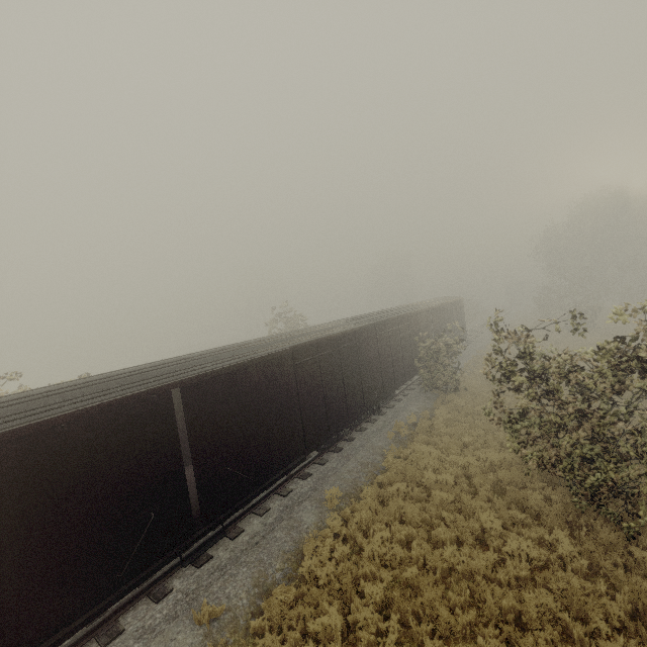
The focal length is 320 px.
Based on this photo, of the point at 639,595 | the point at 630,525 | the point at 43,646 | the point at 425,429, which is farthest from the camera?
the point at 425,429

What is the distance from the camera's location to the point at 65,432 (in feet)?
18.3

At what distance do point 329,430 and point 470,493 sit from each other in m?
4.93

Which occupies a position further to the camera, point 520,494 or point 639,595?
point 520,494

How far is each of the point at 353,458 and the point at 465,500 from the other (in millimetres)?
4467

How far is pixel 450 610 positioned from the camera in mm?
6695

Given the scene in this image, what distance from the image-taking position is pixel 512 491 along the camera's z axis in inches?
392

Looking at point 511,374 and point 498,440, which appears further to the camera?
point 498,440

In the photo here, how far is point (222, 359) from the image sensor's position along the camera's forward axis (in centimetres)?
873

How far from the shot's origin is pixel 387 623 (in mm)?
6285

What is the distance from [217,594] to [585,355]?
1032 centimetres

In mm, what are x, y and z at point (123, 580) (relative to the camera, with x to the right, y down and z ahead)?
(-3780, 4871, 6125)

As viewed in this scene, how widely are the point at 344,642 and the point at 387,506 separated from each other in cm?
355

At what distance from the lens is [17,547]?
5.02 meters

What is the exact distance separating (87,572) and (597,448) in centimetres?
1112

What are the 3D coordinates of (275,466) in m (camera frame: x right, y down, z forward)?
(-1.40, 4.18, 9.45)

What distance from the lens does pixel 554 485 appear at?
1025 cm

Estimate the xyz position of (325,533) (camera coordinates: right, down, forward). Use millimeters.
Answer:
(42, 5800, 8945)

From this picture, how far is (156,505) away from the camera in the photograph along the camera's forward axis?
669 centimetres

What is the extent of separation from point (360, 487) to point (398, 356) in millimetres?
7648

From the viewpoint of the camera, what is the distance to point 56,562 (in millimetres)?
5359

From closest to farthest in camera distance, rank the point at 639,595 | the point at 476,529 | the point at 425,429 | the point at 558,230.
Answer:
the point at 639,595 < the point at 476,529 < the point at 425,429 < the point at 558,230
